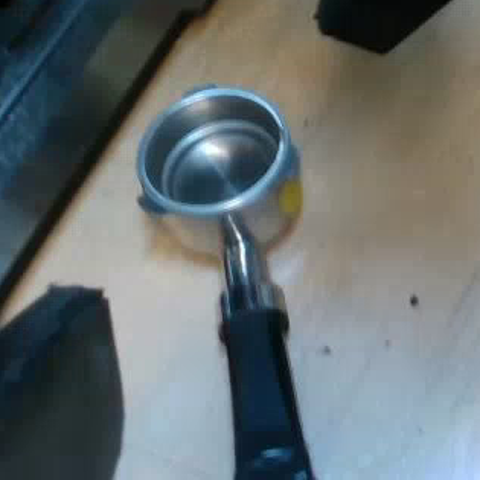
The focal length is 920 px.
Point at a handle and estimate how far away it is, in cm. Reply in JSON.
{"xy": [272, 453], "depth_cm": 30.2}
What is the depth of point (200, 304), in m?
0.362
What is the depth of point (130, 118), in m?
0.411
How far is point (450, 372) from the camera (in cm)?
34.2
